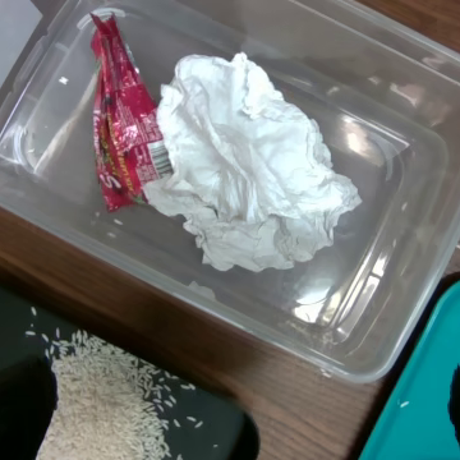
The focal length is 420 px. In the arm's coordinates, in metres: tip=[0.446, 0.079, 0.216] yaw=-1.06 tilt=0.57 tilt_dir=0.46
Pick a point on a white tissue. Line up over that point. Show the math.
White tissue: pixel (260, 196)
Going straight down, the gripper lands at: (242, 310)
Offset right in the picture ≈ 0.011 m
Offset up in the picture ≈ 0.081 m
Picture right, in the arm's axes = (cos(yaw), sin(yaw)) = (cos(-1.06), sin(-1.06)) = (0.489, -0.872)
Picture up, in the arm's axes = (-sin(yaw), cos(yaw)) = (0.872, 0.489)
Move = offset right * picture right + offset up * picture up = 0.011 * (0.489, -0.872) + 0.081 * (0.872, 0.489) = (0.076, 0.030) m
New position = tip + move = (0.446, 0.079) + (0.076, 0.030) = (0.522, 0.109) m
Distance to move = sqrt(0.076^2 + 0.030^2) = 0.082 m
Lined up to begin with (within 0.02 m)? 0.082 >= 0.02, so no
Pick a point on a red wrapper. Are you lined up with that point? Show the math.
Red wrapper: pixel (132, 155)
Going straight down, the gripper lands at: (242, 310)
Offset right in the picture ≈ -0.080 m
Offset up in the picture ≈ 0.110 m
Picture right, in the arm's axes = (cos(yaw), sin(yaw)) = (cos(-1.06), sin(-1.06)) = (0.489, -0.872)
Picture up, in the arm's axes = (-sin(yaw), cos(yaw)) = (0.872, 0.489)
Move = offset right * picture right + offset up * picture up = -0.080 * (0.489, -0.872) + 0.110 * (0.872, 0.489) = (0.057, 0.124) m
New position = tip + move = (0.446, 0.079) + (0.057, 0.124) = (0.503, 0.203) m
Distance to move = sqrt(0.057^2 + 0.124^2) = 0.136 m
Lined up (within 0.02 m)? 0.136 >= 0.02, so no
